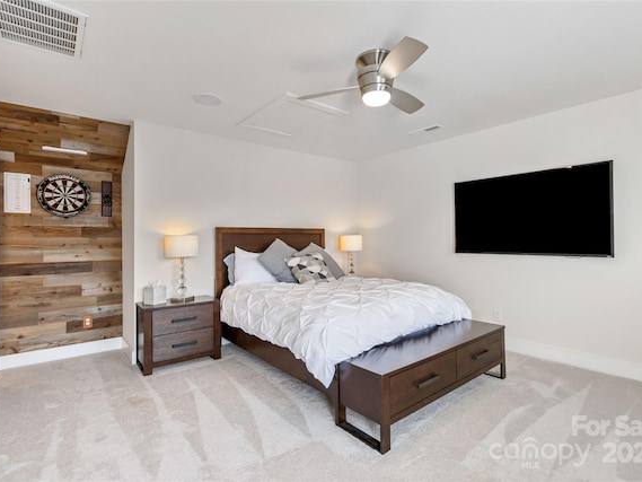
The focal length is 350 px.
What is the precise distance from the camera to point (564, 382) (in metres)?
2.89

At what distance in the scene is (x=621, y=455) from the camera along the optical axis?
1.94 meters

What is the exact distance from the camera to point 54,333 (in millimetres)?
3779

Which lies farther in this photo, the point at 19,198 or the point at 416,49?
the point at 19,198

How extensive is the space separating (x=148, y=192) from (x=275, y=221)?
1.59 metres

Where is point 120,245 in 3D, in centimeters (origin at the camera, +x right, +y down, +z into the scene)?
(-237, 5, 416)

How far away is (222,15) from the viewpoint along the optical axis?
198cm

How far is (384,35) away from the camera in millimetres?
2132

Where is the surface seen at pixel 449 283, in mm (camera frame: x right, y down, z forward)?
(1603, 534, 4315)

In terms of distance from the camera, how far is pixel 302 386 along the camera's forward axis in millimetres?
2888

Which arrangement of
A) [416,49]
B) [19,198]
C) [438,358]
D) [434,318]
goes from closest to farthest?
[416,49] → [438,358] → [434,318] → [19,198]

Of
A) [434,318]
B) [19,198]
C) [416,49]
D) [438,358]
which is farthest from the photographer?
[19,198]

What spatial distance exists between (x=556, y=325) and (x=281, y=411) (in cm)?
282

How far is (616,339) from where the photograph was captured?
3.08 meters

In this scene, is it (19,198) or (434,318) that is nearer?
(434,318)

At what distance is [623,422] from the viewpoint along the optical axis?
2.27 m

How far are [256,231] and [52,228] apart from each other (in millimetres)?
2159

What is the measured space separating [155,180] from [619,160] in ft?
14.7

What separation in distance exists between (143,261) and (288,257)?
155 centimetres

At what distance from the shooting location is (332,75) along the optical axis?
263 cm

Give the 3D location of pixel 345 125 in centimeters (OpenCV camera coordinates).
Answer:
(27, -127, 384)

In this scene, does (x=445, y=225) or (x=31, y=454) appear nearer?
(x=31, y=454)

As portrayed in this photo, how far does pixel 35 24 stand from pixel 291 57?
1502 millimetres
